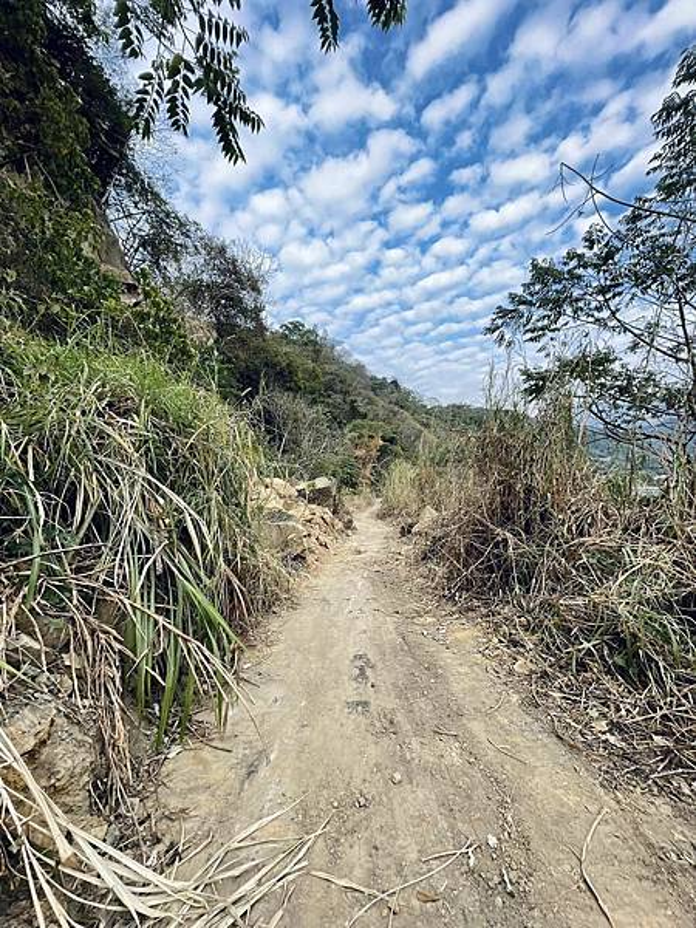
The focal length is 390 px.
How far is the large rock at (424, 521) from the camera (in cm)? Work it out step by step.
Opposite edges: (431, 506), (412, 534)
Actual size ≈ 37.6 cm
Apparent size = √((431 − 412)² + (534 − 506)²) = 34 px
Distance from the camera = focal length × actual size / apparent size = 390 × 37.6 / 34 = 431.3 cm
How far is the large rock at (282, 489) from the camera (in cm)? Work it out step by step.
Opposite edges: (266, 478), (295, 497)
Actual size ≈ 37.0 cm
Apparent size = √((295 − 266)² + (497 − 478)²) = 35 px
Distance from the camera = focal length × actual size / apparent size = 390 × 37.0 / 35 = 412.3 cm
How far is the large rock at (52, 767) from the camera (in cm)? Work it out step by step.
Opposite edges: (19, 706), (104, 836)
Actual size ≈ 37.4 cm
Apparent size = √((104 − 19)² + (836 − 706)²) = 155 px
Distance from the camera = focal length × actual size / apparent size = 390 × 37.4 / 155 = 94.1 cm
